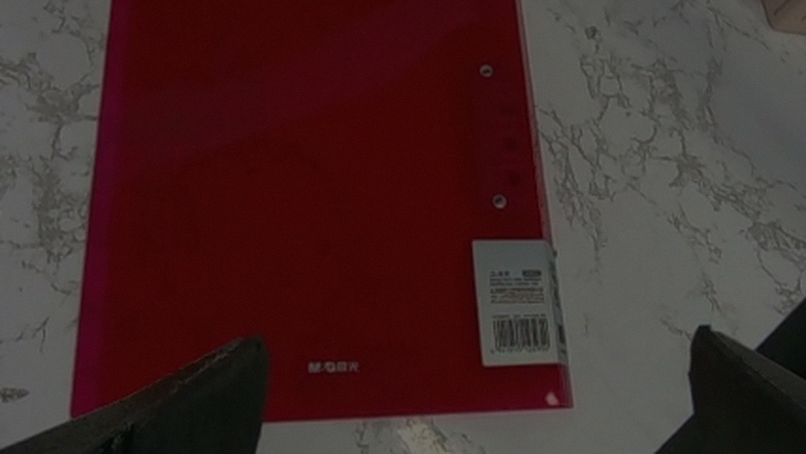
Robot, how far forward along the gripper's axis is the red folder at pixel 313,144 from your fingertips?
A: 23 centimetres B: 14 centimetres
A: 23 centimetres

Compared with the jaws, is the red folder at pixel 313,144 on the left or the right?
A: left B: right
A: left

